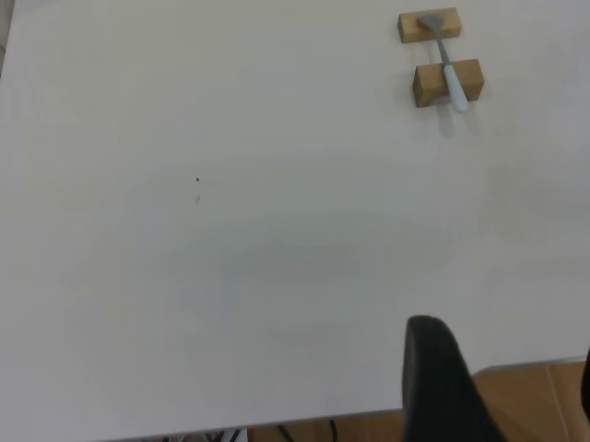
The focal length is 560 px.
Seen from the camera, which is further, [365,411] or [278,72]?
[278,72]

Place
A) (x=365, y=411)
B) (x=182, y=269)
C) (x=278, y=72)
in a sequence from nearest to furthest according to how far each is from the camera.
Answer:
(x=365, y=411), (x=182, y=269), (x=278, y=72)

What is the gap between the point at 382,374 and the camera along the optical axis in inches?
18.14

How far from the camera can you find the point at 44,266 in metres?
0.527

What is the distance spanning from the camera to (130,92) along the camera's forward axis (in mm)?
608

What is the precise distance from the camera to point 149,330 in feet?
1.614

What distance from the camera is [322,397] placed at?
1.498 feet

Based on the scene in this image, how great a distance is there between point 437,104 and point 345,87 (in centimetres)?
9.5

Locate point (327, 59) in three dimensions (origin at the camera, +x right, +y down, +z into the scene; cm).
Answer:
(2.8, -18.1, 60.7)

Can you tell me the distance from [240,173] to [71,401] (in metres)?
0.251

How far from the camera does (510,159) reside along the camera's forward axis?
53.7 centimetres

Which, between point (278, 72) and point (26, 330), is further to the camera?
point (278, 72)

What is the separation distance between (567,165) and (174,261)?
374 millimetres

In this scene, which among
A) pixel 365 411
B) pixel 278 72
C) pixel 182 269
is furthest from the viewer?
pixel 278 72

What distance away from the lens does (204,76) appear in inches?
24.01

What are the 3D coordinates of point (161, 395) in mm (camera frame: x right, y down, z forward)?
(-115, 138, 467)

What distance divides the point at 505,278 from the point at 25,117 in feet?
1.667

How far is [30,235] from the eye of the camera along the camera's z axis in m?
0.542

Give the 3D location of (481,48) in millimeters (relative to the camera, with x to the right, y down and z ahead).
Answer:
(189, -189, 597)

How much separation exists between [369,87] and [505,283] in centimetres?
24.1

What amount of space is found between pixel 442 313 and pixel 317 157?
0.191 meters

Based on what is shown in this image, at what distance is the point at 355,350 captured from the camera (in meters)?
0.471

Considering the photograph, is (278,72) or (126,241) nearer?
(126,241)
